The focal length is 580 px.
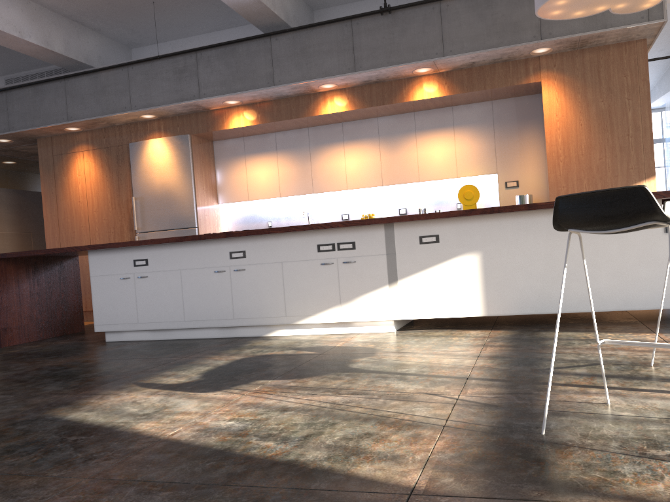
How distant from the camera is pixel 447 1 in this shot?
6197 mm

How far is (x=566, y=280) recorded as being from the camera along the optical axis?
14.5 ft

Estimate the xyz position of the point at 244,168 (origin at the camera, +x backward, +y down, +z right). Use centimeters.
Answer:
(-812, -134, -162)

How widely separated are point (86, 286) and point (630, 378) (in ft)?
25.0

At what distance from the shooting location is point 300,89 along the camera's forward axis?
7.00 metres

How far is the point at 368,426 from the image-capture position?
227cm

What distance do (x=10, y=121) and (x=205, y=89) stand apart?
10.0 feet

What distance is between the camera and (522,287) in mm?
4524

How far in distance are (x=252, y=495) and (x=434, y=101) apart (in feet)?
19.7

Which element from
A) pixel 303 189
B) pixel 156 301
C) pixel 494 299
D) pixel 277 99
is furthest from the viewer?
pixel 303 189

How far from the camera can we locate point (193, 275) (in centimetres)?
537

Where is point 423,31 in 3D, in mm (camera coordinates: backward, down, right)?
(-6286, -2526, 685)

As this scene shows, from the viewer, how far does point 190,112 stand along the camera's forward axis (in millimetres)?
7627

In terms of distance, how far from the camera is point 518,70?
6.48m

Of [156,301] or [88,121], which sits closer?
[156,301]

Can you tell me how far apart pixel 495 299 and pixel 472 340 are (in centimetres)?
57

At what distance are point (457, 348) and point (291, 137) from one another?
16.1 ft

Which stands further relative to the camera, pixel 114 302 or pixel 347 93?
pixel 347 93

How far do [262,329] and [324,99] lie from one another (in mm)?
3278

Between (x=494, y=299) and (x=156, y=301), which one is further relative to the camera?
(x=156, y=301)

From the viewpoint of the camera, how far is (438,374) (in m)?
3.10

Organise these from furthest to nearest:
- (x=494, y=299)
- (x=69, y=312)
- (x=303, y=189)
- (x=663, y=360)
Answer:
(x=303, y=189) > (x=69, y=312) > (x=494, y=299) > (x=663, y=360)

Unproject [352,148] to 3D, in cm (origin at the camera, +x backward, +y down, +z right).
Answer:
(-765, -153, -10)
